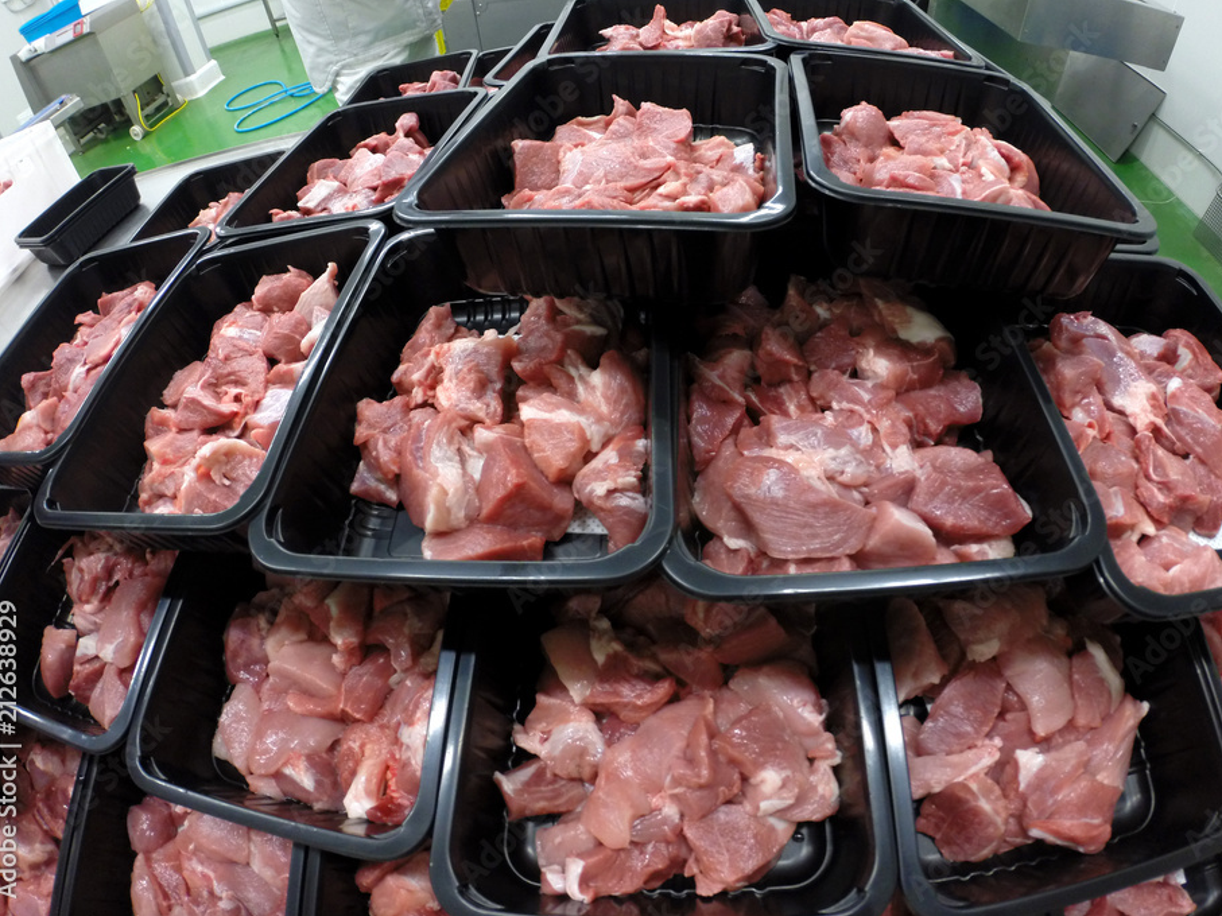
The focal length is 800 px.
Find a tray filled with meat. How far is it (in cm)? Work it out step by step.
Location: (866, 447)
Endpoints: (677, 407), (1097, 500)
Span in pixels = √((1097 − 677)² + (500 − 407)²) = 430 px
Physical span ≈ 19.7 cm
Depth = focal length × physical span / span in pixels = 800 × 19.7 / 430 = 36.7 cm
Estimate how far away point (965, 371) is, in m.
0.407
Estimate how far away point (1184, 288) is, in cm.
45.7
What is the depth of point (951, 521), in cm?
33.7
